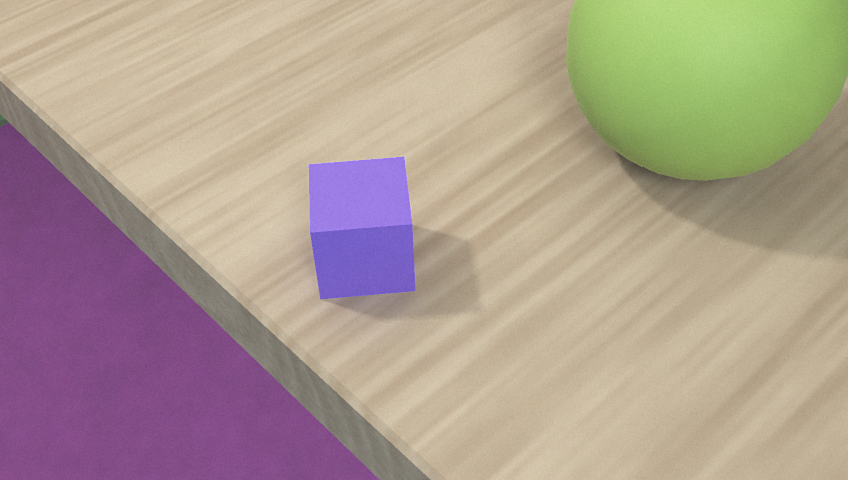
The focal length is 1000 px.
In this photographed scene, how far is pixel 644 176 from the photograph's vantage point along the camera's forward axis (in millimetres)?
311

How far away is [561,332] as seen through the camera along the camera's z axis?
0.27 metres

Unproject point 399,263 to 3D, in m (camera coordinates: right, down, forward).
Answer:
(-0.007, 0.006, 0.272)

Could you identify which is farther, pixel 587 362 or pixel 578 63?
pixel 578 63

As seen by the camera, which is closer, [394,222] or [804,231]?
[394,222]

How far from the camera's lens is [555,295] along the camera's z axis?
0.28 metres

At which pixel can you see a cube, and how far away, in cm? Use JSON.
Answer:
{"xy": [361, 227], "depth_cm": 26.1}

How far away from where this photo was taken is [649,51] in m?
0.26

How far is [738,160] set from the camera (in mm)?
277

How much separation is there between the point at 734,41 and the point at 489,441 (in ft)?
0.39

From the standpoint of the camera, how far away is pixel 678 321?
0.890 feet

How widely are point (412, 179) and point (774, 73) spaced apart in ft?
0.36

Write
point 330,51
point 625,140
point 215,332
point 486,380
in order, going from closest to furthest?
point 486,380, point 625,140, point 330,51, point 215,332

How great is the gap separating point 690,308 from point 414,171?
95 millimetres

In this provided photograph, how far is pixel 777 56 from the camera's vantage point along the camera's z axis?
0.844ft

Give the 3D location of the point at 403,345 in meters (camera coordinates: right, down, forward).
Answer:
(-0.005, 0.028, 0.268)

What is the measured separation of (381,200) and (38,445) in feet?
3.62

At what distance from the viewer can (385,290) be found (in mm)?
280
